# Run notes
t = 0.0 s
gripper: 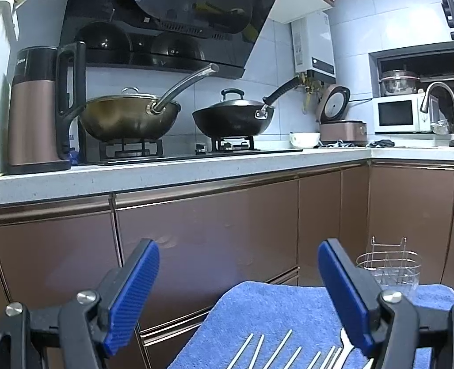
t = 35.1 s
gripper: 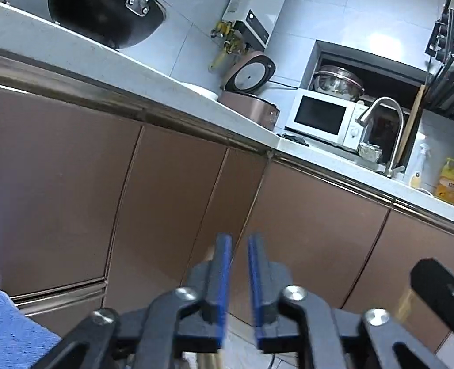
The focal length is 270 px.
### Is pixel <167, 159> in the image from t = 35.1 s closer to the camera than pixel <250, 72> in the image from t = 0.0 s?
Yes

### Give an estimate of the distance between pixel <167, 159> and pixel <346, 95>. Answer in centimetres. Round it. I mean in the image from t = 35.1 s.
121

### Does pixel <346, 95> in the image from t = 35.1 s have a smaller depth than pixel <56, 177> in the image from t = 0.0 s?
No

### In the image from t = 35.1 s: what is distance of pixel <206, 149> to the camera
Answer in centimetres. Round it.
58

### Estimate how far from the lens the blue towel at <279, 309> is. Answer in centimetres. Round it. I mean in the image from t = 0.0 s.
57

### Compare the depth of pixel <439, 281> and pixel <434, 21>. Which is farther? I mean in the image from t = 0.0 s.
pixel <434, 21>

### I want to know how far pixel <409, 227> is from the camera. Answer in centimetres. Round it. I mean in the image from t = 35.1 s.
71

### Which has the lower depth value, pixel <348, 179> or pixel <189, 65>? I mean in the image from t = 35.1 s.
pixel <348, 179>

